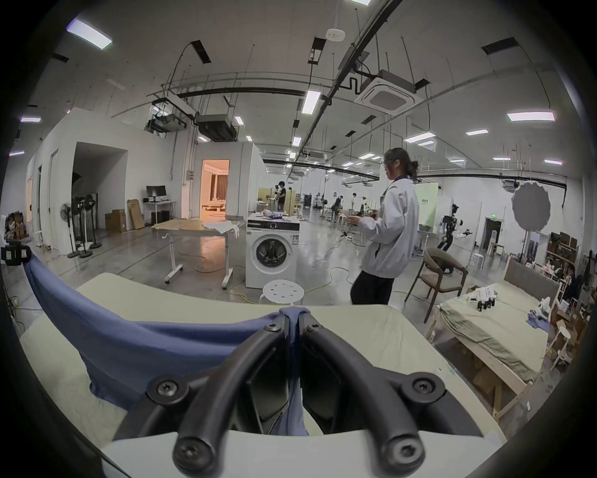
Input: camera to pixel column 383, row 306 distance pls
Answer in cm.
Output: 93.4 centimetres
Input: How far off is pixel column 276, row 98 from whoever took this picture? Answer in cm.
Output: 576.0 centimetres
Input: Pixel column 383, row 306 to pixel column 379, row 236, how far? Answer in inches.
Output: 17.0 inches
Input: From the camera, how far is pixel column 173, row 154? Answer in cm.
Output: 493.5 centimetres
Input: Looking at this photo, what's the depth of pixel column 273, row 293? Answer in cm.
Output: 124.2 centimetres
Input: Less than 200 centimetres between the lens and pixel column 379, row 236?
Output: yes
